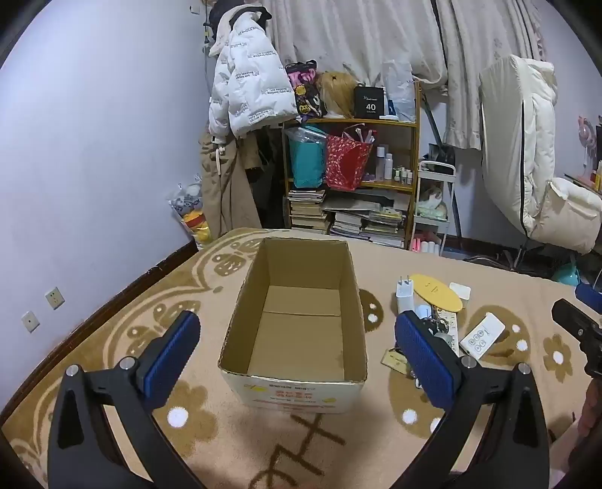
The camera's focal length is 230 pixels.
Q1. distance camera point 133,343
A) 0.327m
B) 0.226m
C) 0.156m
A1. A) 0.327m

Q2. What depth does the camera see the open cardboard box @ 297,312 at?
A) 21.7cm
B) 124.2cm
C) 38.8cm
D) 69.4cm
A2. C) 38.8cm

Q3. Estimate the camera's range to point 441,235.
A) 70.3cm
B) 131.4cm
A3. B) 131.4cm

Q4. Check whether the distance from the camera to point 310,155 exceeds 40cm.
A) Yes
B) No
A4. A) Yes

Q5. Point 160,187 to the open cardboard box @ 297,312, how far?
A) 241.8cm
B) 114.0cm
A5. B) 114.0cm

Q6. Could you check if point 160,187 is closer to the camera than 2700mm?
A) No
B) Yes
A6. B) Yes

